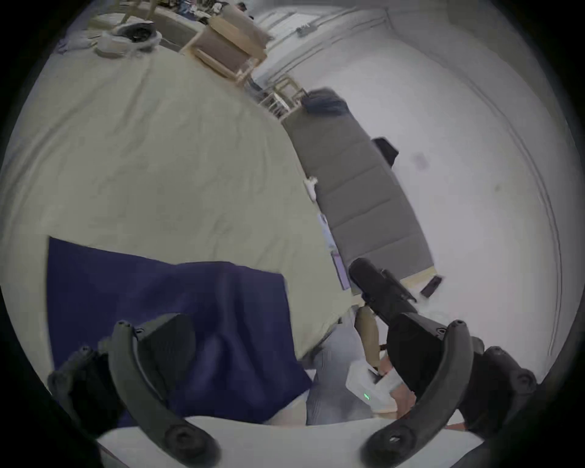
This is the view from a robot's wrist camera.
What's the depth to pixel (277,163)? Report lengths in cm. It's 61.9 cm away.
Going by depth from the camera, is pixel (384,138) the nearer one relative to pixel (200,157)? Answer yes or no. No
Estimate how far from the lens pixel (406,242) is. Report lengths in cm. About 60.3 cm.
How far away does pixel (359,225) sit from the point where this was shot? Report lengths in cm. Its depth is about 71.0 cm.
